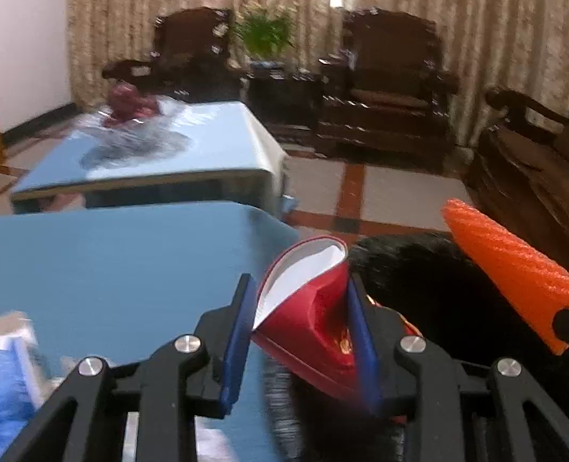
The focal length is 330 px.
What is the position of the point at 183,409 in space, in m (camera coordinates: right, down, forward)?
(-0.022, 0.039, 0.060)

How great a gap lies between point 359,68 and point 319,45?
17.11 inches

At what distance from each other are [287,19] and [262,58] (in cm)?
31.8

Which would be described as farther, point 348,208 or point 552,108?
point 552,108

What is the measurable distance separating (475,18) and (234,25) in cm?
195.4

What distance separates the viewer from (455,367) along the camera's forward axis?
0.228 feet

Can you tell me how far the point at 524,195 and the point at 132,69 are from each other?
8.887 ft

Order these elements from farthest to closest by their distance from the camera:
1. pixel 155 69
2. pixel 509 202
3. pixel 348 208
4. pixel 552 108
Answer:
1. pixel 155 69
2. pixel 552 108
3. pixel 348 208
4. pixel 509 202

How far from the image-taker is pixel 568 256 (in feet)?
2.170

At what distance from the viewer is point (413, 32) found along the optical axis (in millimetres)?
1935

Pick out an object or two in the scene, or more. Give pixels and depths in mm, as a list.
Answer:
- worktop (86, 261): 361 mm
- crushed red paper box (315, 319): 118 mm

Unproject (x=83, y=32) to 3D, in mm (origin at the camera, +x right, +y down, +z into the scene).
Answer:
(-2317, -2159, 2643)

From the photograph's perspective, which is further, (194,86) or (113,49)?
(113,49)

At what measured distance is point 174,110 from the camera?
2.225 ft

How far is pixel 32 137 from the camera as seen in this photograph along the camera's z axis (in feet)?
8.448

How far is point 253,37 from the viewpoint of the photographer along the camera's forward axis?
185.4cm

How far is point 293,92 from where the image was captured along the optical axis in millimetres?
2002

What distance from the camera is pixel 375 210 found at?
145.0 centimetres
